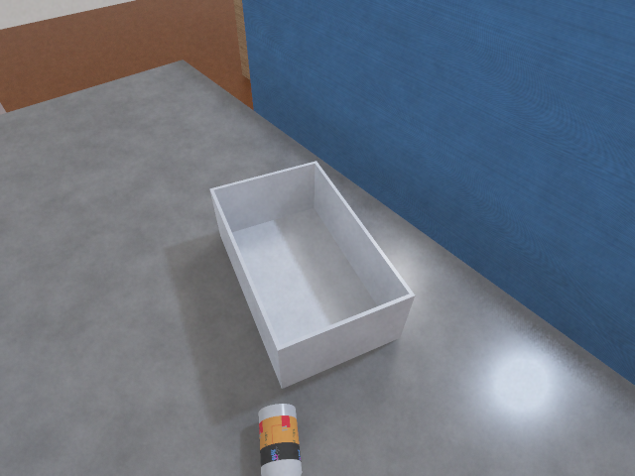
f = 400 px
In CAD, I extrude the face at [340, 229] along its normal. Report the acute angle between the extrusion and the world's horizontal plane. Approx. 0°
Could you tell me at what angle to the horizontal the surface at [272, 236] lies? Approx. 0°
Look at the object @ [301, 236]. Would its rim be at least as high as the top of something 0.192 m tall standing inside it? No
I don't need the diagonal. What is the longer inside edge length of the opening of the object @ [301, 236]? Approx. 0.318 m
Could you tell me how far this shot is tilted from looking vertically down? Approx. 42°
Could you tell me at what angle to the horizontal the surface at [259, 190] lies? Approx. 90°
